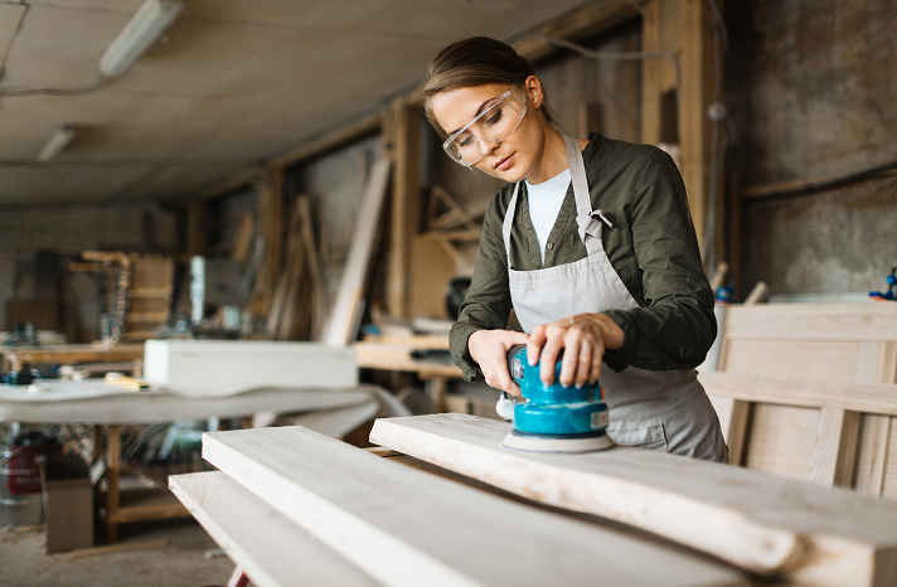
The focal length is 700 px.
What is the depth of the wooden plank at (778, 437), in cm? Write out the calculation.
Edges: (787, 405), (775, 474)
Physical size ≈ 26.2 cm
Size in the image = sqrt((787 - 775)^2 + (474 - 405)^2) = 70 px
Distance = focal length * physical size / size in the image = 700 * 26.2 / 70 = 262.0 cm
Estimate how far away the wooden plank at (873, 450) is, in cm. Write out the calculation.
Edges: (882, 415), (875, 494)
Physical size ≈ 26.2 cm
Size in the image = sqrt((882 - 875)^2 + (494 - 415)^2) = 79 px
Distance = focal length * physical size / size in the image = 700 * 26.2 / 79 = 232.2 cm
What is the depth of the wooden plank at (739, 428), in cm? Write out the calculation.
Edges: (740, 400), (731, 464)
Physical size ≈ 25.4 cm
Size in the image = sqrt((740 - 731)^2 + (464 - 400)^2) = 65 px
Distance = focal length * physical size / size in the image = 700 * 25.4 / 65 = 273.5 cm
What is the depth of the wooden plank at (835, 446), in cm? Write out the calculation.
Edges: (841, 408), (829, 485)
Physical size ≈ 26.2 cm
Size in the image = sqrt((841 - 829)^2 + (485 - 408)^2) = 78 px
Distance = focal length * physical size / size in the image = 700 * 26.2 / 78 = 235.1 cm
